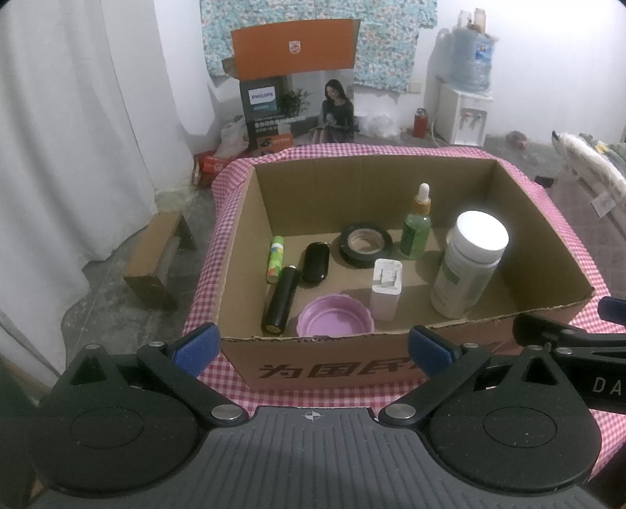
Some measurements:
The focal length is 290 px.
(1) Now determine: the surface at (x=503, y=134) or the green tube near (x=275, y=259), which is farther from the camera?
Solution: The surface at (x=503, y=134)
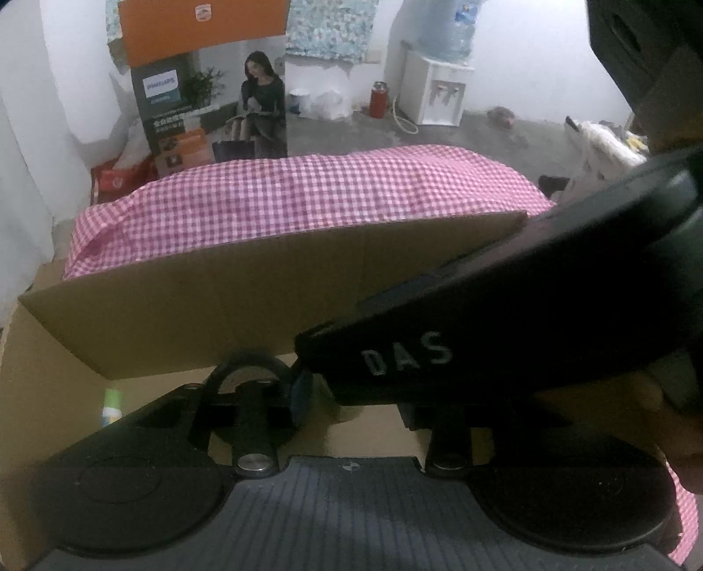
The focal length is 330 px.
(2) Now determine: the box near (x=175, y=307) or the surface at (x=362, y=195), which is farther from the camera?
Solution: The surface at (x=362, y=195)
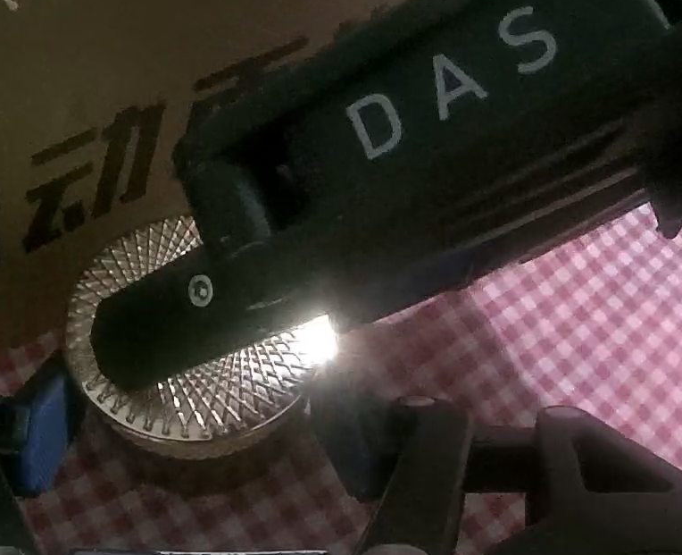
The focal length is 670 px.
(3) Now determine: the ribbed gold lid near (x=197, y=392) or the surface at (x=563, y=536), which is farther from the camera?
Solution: The ribbed gold lid near (x=197, y=392)
